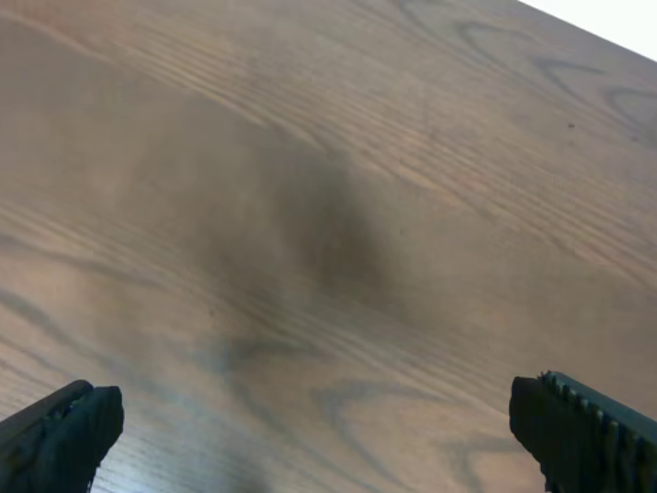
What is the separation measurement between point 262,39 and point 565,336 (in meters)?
0.417

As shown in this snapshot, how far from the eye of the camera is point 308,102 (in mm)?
445

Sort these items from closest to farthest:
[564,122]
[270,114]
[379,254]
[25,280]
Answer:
[25,280] < [379,254] < [270,114] < [564,122]

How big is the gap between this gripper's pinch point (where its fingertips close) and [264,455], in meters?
0.251

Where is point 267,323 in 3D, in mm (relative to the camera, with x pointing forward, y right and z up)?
(351, -48, -61)

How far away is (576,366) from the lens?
0.397 meters

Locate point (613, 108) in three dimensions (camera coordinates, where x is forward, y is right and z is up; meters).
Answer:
(0.546, 0.347, 0.167)

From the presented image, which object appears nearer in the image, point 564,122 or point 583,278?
point 583,278

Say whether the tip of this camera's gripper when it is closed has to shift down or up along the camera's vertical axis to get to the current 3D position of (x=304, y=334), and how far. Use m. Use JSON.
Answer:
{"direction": "down", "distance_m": 0.036}

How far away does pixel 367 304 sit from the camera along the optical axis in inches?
14.80

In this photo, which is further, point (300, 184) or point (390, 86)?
point (390, 86)

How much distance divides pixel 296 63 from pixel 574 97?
337 mm

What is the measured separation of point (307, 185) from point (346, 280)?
95 millimetres

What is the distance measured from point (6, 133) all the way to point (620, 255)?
1.917ft

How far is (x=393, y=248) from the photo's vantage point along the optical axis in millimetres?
402

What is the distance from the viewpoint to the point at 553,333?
40.5 centimetres

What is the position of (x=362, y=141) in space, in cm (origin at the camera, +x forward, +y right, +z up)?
(44.1, 3.3, 10.3)

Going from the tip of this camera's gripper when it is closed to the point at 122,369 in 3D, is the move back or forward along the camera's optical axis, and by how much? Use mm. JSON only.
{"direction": "forward", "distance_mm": 219}

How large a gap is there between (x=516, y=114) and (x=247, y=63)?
30.2cm

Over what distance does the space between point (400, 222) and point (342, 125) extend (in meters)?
0.115

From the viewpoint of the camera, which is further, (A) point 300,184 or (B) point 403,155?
(B) point 403,155

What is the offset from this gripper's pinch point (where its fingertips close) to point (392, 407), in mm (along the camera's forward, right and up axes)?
(253, 53, -92)

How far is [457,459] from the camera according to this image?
1.127 feet

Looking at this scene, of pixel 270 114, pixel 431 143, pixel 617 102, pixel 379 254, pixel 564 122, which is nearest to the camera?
pixel 379 254

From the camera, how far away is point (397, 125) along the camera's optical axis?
1.505 ft

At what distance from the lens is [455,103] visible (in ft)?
1.606

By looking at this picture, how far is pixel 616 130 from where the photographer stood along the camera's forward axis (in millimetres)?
531
